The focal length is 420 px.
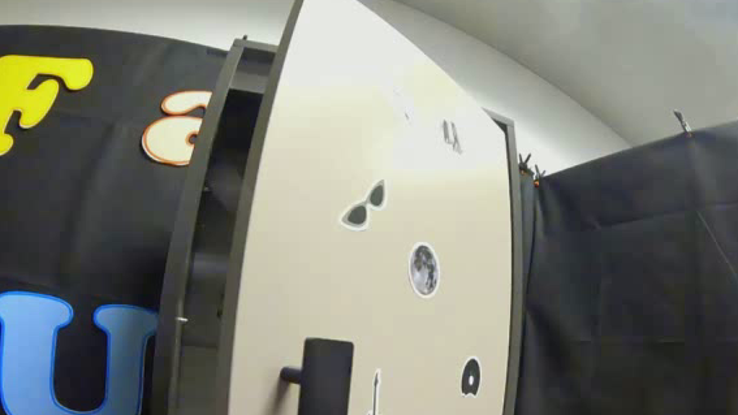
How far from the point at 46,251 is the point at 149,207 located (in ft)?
0.765

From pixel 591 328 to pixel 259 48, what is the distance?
123.5cm

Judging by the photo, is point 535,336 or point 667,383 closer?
point 667,383

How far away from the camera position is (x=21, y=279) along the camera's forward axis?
0.557 meters

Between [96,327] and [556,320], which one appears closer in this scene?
[96,327]

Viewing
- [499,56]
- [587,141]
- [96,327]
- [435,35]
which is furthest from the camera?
[587,141]

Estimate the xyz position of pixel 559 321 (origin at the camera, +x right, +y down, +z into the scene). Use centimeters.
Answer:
(64.1, 39.7, 123.4)

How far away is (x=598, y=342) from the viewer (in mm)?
1085

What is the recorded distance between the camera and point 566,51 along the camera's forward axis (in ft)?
6.618

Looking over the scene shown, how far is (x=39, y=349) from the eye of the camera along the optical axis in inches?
20.88

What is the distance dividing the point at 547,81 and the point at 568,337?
6.096ft

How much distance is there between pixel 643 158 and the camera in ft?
4.025

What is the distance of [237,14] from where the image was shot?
1.235 meters

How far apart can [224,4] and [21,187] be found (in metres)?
0.983

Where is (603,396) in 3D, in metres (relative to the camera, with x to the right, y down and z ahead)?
(0.713, 0.578, 0.969)

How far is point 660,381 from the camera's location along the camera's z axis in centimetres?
86.1

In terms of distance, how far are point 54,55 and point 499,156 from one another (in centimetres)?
98.6

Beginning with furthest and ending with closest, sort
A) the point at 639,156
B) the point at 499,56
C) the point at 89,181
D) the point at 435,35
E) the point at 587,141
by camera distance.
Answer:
the point at 587,141 → the point at 499,56 → the point at 435,35 → the point at 639,156 → the point at 89,181

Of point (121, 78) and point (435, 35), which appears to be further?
point (435, 35)

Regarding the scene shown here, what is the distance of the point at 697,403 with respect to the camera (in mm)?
737

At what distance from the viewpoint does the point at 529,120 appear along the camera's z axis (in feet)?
6.457

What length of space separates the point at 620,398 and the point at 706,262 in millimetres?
525

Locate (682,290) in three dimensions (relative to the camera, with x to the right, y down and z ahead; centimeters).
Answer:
(91.5, 19.9, 94.1)
